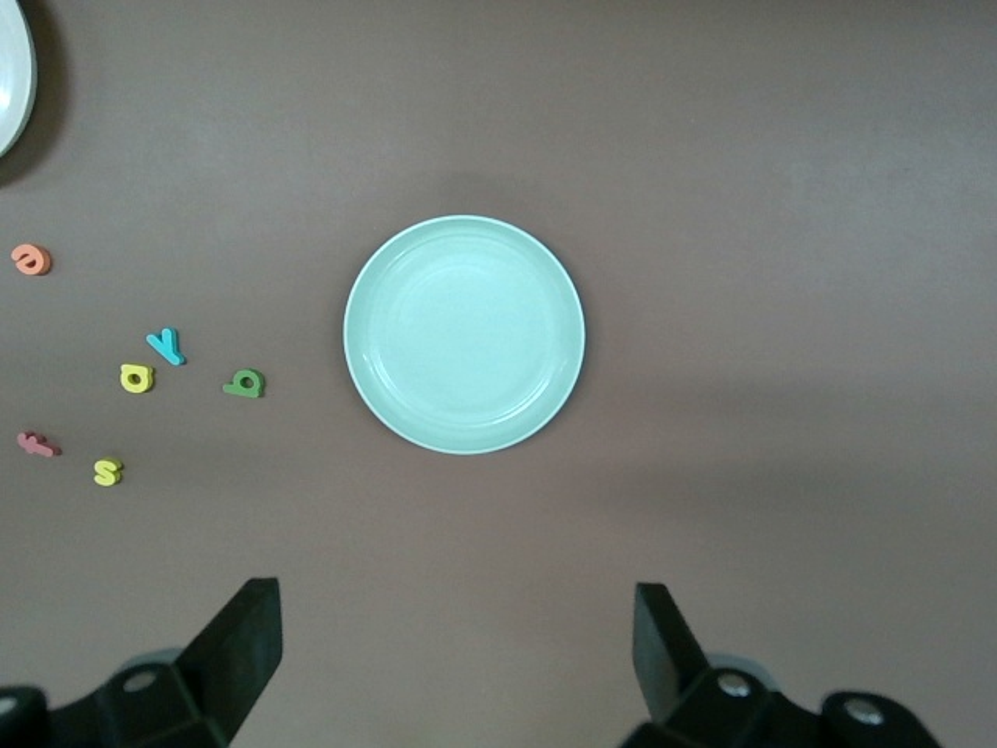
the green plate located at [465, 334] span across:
20.0 cm.
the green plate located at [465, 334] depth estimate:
51.8 cm.
